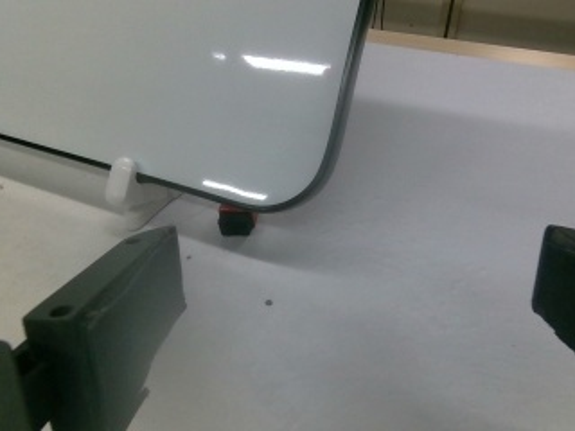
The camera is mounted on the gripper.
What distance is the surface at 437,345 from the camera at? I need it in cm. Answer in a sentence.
The surface at 437,345 sits 14.1 cm from the camera.

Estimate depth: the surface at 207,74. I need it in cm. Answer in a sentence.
The surface at 207,74 has a depth from the camera of 17.2 cm.

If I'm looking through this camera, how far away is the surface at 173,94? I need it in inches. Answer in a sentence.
In camera coordinates, the surface at 173,94 has a depth of 7.1 in.

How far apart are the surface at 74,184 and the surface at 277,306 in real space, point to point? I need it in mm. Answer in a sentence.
The distance of the surface at 74,184 from the surface at 277,306 is about 142 mm.

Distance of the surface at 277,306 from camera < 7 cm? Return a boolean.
false

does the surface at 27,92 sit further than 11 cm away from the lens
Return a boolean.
true

